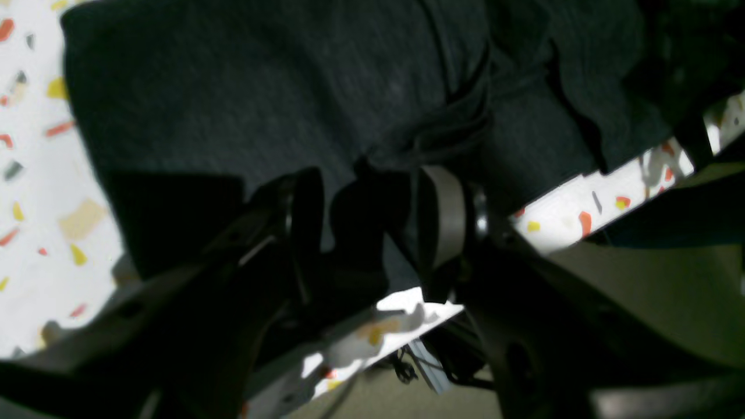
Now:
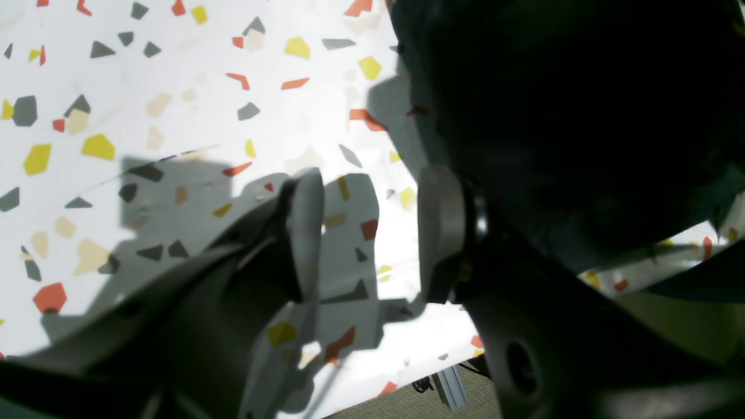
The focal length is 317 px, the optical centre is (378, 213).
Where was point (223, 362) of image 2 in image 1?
on the gripper
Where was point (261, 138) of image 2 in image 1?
[15, 202]
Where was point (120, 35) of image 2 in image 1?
out of view
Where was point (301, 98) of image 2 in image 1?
[58, 146]
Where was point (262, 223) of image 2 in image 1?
on the gripper
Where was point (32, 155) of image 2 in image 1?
out of view
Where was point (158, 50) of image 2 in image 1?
out of view
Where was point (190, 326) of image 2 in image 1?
on the gripper
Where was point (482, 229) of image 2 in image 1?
on the gripper
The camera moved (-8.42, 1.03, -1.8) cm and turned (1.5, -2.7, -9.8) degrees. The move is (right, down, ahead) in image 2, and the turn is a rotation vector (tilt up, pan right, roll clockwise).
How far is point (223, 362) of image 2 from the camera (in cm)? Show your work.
Same point in image 1: it moves with the camera, so can't triangulate
Depth ≈ 6.9 cm
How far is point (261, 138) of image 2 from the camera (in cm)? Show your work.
Same point in image 1: (15, 202)
Lens distortion: too large to triangulate
Depth ≈ 15.3 cm
